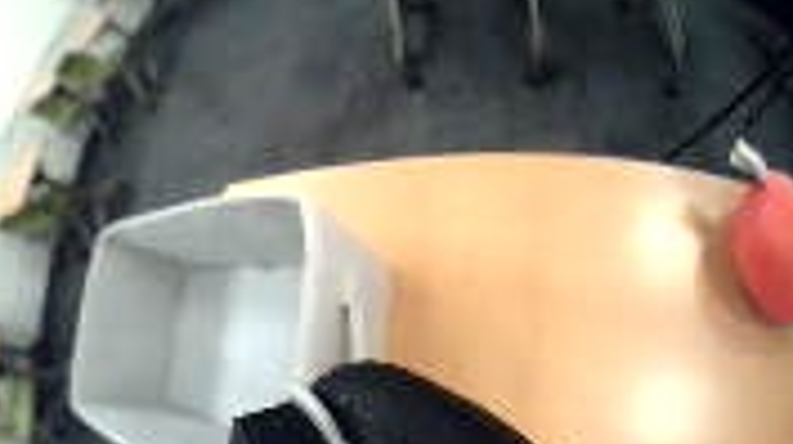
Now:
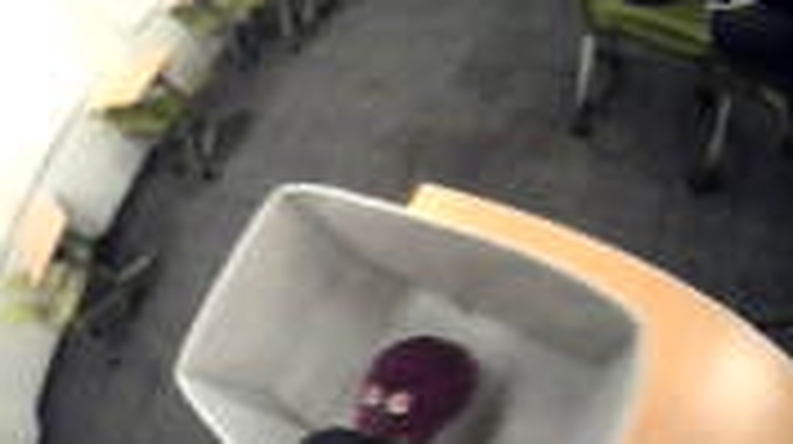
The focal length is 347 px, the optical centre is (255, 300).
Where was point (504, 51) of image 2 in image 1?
[326, 41]
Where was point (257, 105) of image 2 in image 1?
[132, 171]
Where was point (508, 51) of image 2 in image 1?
[330, 40]
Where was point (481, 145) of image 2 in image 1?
[329, 132]
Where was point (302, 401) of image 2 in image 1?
[197, 399]
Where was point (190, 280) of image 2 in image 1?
hidden
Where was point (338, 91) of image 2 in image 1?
[197, 134]
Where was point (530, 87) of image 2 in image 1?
[357, 63]
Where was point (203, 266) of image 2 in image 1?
hidden
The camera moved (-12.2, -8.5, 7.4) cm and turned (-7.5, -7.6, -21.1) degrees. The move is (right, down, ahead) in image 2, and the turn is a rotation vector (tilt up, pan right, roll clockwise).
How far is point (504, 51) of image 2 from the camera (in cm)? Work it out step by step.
Same point in image 1: (326, 41)
Lens distortion: too large to triangulate
Depth by eye ≈ 111.9 cm
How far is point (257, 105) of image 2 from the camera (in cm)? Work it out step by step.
Same point in image 1: (132, 171)
Lens distortion: too large to triangulate
Depth by eye ≈ 190.2 cm
